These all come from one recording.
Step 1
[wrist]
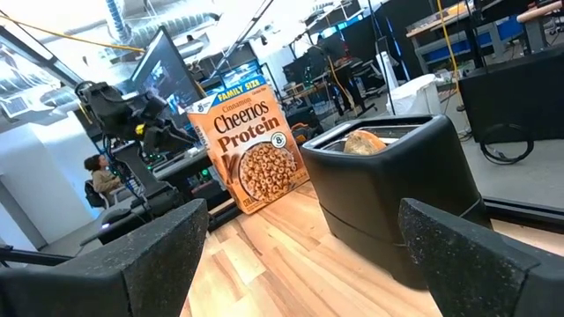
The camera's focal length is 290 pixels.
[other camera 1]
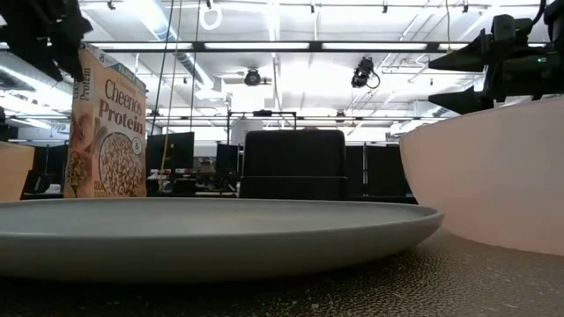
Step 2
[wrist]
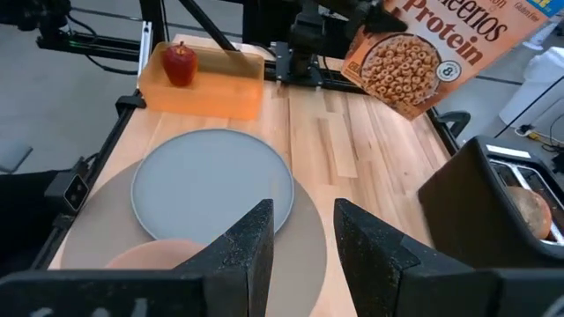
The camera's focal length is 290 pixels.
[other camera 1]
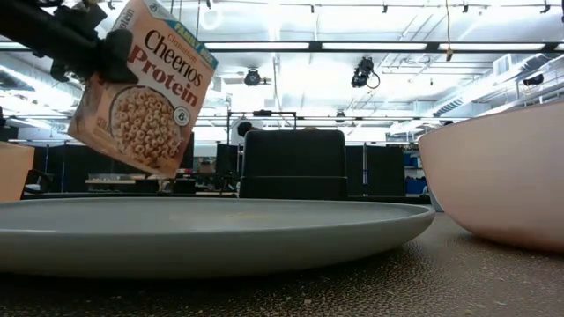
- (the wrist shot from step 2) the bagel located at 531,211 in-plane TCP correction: 31.6 centimetres to the right / 13.6 centimetres down
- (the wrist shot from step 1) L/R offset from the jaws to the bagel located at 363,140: 8.8 centimetres to the right
